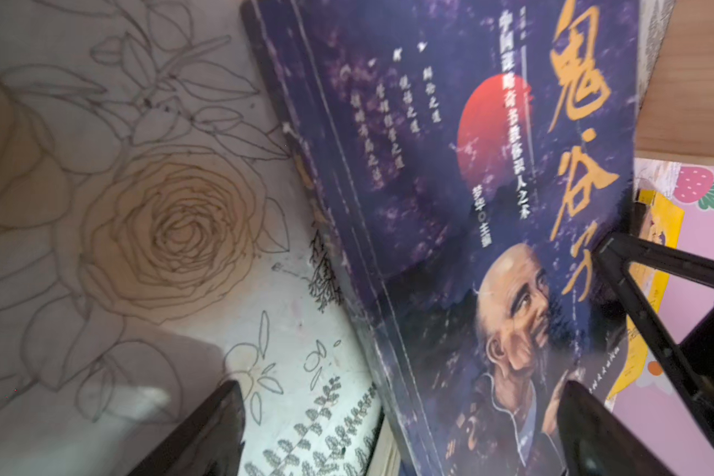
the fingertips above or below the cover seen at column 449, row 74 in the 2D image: below
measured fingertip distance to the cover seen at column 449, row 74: 82 mm
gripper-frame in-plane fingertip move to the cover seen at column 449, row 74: 13 mm to the right; 66 mm up
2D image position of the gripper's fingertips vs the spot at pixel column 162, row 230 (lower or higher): lower
